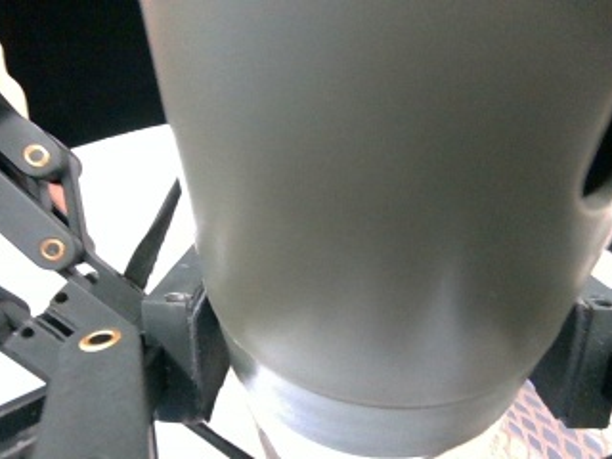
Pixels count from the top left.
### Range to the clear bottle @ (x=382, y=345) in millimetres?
not visible

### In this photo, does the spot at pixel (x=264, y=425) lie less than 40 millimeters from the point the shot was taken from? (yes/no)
no

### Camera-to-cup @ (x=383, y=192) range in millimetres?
41 millimeters

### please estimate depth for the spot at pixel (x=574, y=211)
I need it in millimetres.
44 millimeters

